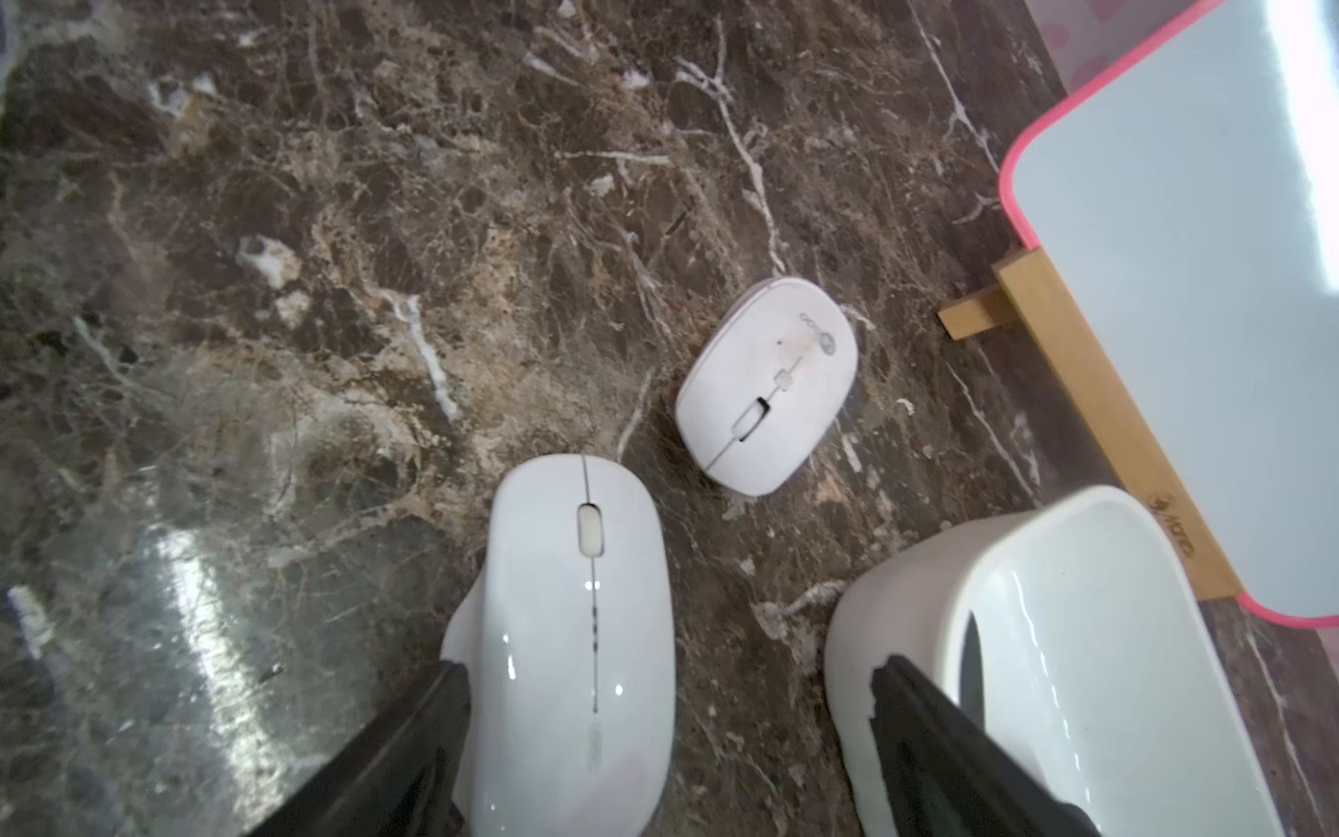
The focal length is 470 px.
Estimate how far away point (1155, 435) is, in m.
0.250
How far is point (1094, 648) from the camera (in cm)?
23.9
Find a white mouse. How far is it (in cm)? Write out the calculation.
Pixel: (764, 390)
Opposite edges: (708, 475), (828, 296)
Span in the image = √((828 − 708)² + (475 − 296)²) = 216 px
True span ≈ 9.0 cm
Distance = focal length × true span ÷ span in the image = 470 × 9.0 ÷ 216 = 19.6 cm
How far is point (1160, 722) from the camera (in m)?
0.226
